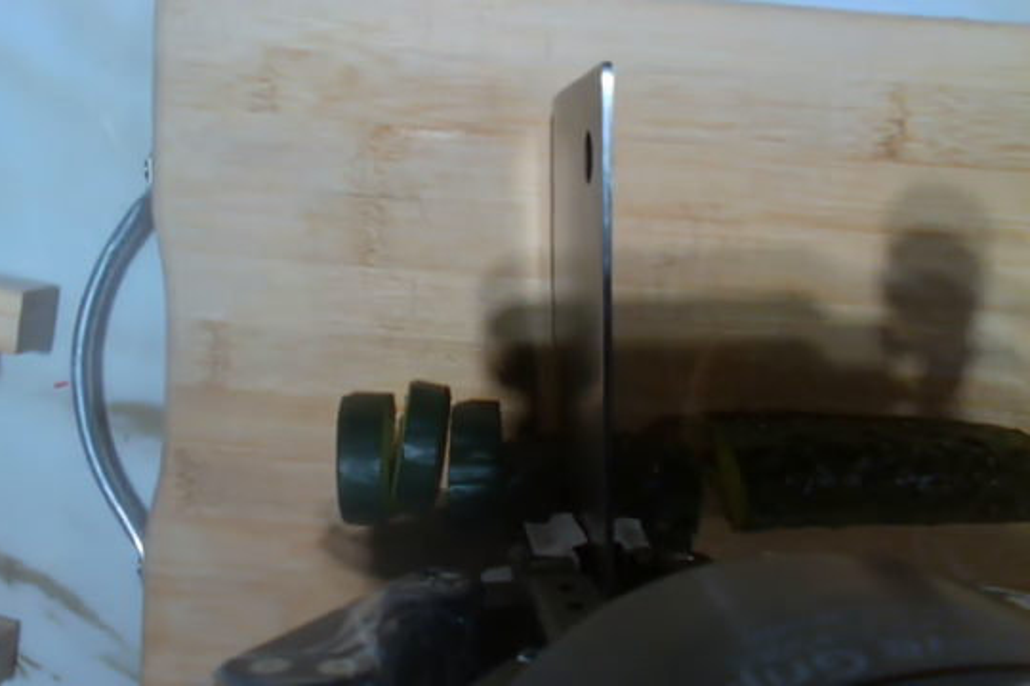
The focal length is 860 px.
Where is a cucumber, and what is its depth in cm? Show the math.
Position in the image: (367, 408)
Edge pixels: (365, 393), (365, 524)
Apparent size = 524 - 393 = 131 px
Physical size ≈ 3.6 cm
Depth = focal length × physical size / apparent size = 860 × 3.6 / 131 = 23.6 cm
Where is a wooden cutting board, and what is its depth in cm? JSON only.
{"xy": [824, 130], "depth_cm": 23.8}
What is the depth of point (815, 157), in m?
0.239
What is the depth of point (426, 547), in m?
0.261
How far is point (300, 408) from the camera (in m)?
0.256
